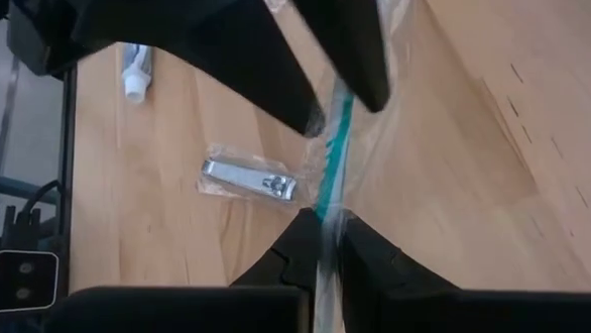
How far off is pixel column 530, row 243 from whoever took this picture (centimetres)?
I'd say 15.4 cm.
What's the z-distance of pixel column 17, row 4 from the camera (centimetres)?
9.9 cm, roughly.
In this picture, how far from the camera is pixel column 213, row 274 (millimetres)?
215 mm, roughly.
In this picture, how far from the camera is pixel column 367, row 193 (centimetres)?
19.2 cm or so.
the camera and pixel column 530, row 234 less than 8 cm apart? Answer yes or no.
no
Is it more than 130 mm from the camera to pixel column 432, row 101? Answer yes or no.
yes
